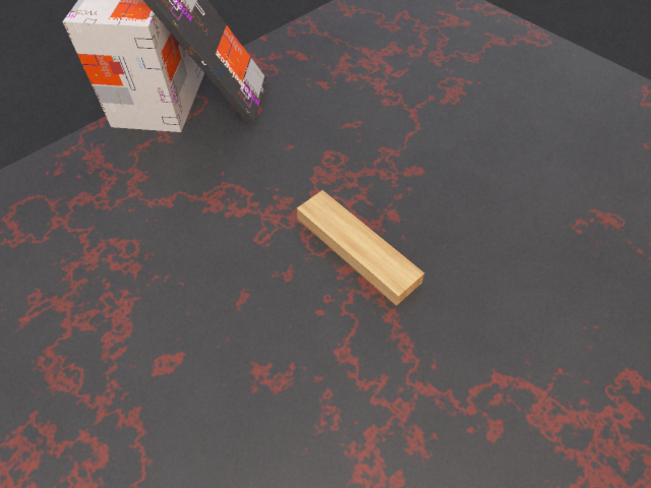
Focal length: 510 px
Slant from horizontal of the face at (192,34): 61°
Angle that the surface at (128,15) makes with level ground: 0°
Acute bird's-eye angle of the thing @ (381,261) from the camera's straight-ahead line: 42°
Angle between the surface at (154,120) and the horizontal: 90°
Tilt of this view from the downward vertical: 35°
